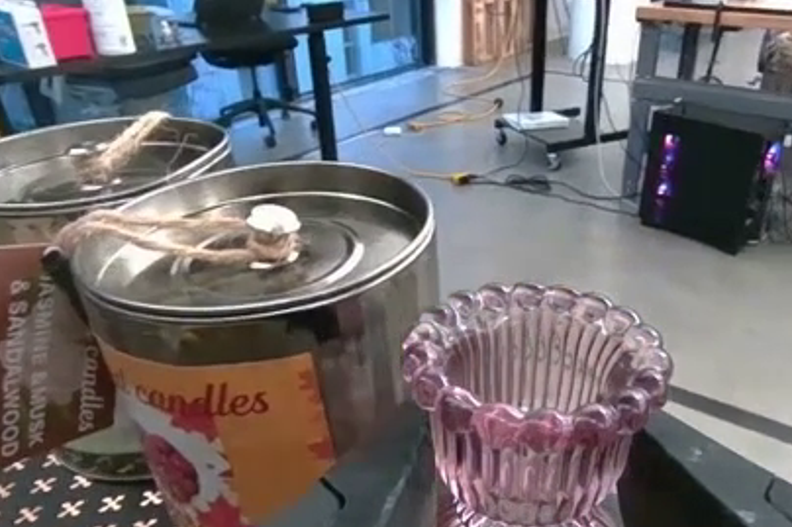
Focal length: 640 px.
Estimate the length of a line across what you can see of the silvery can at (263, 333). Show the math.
Real size ≈ 7.0 cm
Edges: (118, 402), (434, 254)
Apparent size = √((434 − 118)² + (402 − 254)²) = 349 px
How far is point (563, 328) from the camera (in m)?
0.11
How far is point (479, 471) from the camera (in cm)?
9.1
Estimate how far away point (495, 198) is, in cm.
287.7
